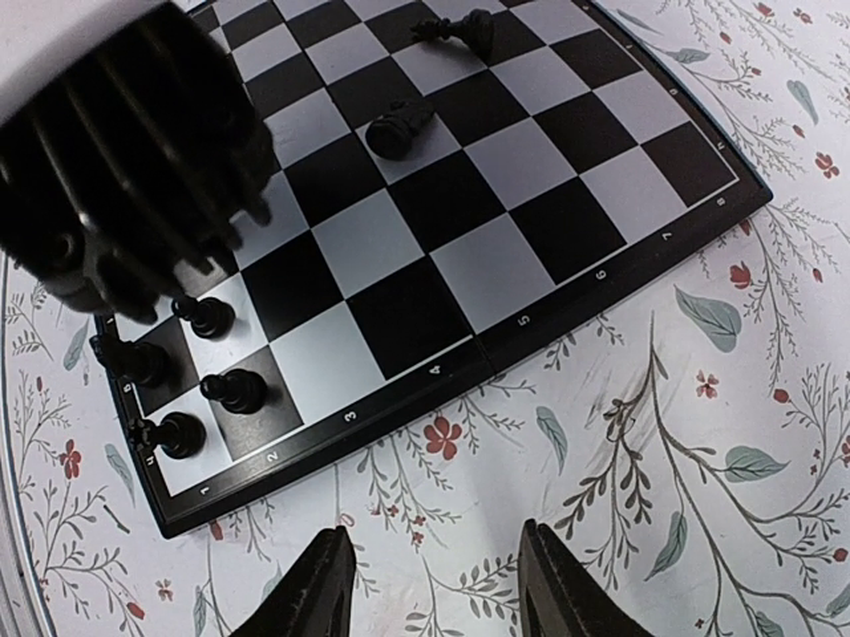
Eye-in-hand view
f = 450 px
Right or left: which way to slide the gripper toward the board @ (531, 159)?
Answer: right
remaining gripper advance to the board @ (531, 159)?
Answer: 106 millimetres
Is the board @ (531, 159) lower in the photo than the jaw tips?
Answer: no
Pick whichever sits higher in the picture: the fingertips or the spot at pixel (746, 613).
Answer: the fingertips
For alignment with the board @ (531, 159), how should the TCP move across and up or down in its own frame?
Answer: right by 38 millimetres; up by 72 millimetres
